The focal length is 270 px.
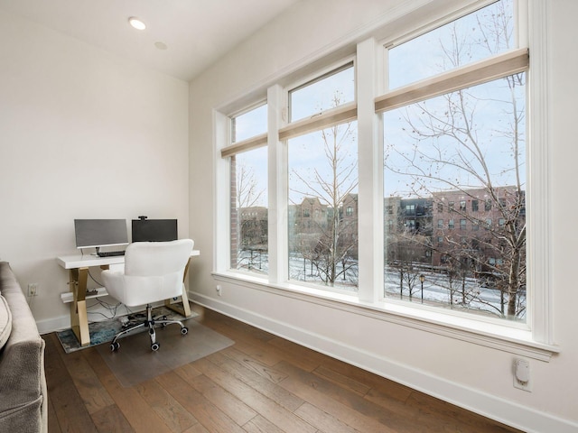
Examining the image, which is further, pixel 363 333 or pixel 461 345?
pixel 363 333

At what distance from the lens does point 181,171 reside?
150 inches

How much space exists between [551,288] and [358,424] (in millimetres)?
1236

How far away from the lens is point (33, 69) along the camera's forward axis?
271cm

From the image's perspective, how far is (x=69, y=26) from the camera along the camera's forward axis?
9.10 ft

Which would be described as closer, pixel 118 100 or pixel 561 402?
pixel 561 402

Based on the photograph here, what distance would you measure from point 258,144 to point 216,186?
0.81 metres

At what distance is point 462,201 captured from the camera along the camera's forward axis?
5.87ft

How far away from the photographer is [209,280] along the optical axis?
11.5 ft

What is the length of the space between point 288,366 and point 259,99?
107 inches

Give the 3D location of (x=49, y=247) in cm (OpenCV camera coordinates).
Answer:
(-244, 32, 279)

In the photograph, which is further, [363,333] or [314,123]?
[314,123]

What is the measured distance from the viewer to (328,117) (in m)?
2.37

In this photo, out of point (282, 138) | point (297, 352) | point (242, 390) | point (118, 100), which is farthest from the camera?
point (118, 100)

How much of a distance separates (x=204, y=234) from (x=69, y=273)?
1435 mm

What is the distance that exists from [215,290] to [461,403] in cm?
263

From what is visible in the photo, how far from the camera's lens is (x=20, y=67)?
265 cm

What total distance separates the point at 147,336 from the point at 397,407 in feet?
7.46

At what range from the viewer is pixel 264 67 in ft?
9.21

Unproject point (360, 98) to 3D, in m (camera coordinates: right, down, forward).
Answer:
(0.56, -0.91, 2.12)

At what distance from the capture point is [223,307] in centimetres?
325

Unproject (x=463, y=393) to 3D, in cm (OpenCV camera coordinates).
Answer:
(104, 105, 163)

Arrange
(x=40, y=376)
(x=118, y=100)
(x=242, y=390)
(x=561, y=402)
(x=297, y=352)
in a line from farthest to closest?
(x=118, y=100)
(x=297, y=352)
(x=242, y=390)
(x=561, y=402)
(x=40, y=376)
